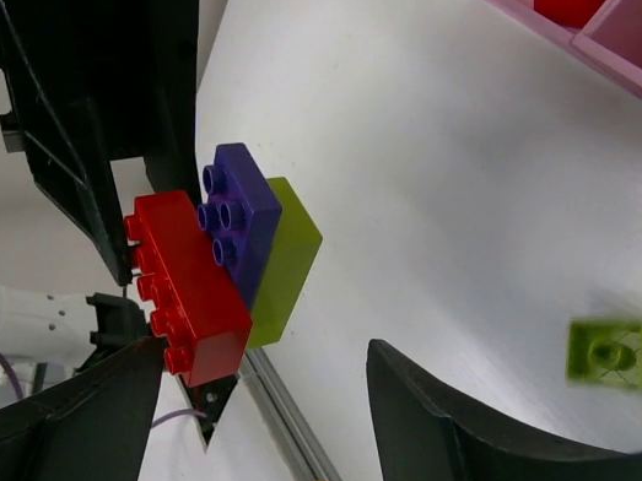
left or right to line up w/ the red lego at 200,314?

left

